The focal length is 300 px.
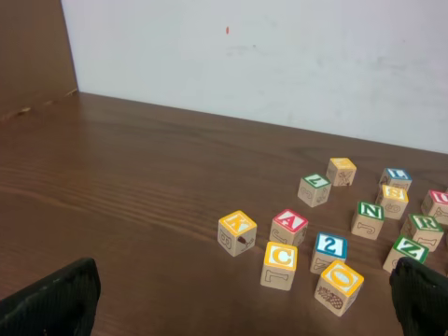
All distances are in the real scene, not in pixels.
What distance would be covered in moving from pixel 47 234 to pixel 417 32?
599mm

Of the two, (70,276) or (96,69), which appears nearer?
(70,276)

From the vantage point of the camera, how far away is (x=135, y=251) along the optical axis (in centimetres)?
31.8

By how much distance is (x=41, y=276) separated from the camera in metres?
0.289

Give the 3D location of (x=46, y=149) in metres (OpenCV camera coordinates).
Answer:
(-0.277, -0.028, 0.490)

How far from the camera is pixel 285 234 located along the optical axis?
315 millimetres

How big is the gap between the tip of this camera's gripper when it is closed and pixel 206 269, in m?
0.219

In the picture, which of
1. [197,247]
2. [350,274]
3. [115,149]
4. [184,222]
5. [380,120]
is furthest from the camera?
[380,120]

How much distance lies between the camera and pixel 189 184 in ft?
1.397

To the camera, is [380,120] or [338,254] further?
[380,120]

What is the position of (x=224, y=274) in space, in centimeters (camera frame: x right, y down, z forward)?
(0.1, 10.5, 29.7)

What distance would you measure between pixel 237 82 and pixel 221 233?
1.218 feet

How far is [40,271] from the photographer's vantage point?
0.963 ft

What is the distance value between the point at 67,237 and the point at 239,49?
0.430m

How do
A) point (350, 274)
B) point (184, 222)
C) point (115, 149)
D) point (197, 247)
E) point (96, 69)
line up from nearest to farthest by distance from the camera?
point (350, 274), point (197, 247), point (184, 222), point (115, 149), point (96, 69)

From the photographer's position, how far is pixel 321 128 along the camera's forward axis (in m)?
0.598

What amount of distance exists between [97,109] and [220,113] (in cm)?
25.3

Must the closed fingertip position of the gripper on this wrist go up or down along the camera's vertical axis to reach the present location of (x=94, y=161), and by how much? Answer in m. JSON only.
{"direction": "up", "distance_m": 0.044}

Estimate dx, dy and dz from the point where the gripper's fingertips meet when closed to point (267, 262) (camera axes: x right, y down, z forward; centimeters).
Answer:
(3.4, 5.2, 17.8)

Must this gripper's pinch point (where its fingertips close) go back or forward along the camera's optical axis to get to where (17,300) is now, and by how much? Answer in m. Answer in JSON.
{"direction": "back", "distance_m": 0.027}

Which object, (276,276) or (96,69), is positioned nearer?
(276,276)

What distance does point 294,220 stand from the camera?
1.064 ft

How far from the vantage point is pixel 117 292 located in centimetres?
27.7

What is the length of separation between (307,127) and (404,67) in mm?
198

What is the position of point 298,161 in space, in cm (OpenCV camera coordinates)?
(12.2, -1.0, 49.1)

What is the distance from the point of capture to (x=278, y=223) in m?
0.319
